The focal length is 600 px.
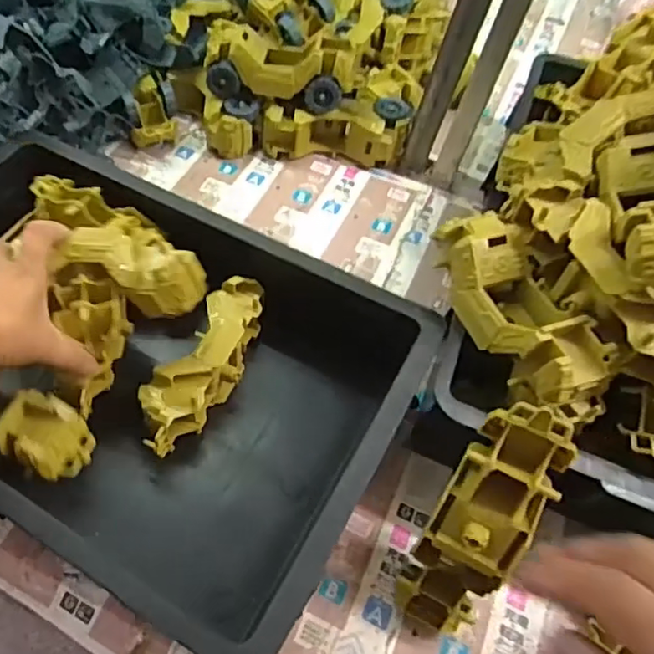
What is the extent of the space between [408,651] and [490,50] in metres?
0.530

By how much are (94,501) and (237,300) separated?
0.209 meters

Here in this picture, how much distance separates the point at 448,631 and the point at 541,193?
0.329 metres

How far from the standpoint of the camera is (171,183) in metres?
0.682

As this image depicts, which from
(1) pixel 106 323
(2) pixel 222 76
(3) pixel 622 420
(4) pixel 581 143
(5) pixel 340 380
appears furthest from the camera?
(2) pixel 222 76

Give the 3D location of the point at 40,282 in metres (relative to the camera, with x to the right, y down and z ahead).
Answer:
(-0.208, -0.033, 0.406)

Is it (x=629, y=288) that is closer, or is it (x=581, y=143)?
(x=629, y=288)

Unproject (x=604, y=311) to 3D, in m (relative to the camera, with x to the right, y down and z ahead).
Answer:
(0.178, -0.008, 0.455)

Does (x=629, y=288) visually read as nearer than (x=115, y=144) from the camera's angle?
Yes

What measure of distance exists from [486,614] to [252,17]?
2.349 feet

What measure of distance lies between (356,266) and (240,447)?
23.9 centimetres

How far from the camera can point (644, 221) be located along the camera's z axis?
439mm

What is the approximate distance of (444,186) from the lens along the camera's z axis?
73.5 centimetres

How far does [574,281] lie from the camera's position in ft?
1.537

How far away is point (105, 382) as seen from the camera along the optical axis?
0.490 metres

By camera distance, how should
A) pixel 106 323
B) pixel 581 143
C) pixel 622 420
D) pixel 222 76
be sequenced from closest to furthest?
pixel 106 323 < pixel 622 420 < pixel 581 143 < pixel 222 76

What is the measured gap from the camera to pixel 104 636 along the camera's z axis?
408 millimetres

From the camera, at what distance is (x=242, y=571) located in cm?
43.4

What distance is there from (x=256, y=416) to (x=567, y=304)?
0.253 meters

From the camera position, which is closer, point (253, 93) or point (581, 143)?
point (581, 143)

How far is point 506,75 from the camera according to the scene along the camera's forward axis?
0.879 m

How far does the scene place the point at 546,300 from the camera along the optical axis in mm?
485

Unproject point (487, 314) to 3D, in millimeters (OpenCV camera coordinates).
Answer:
(110, -7, 475)
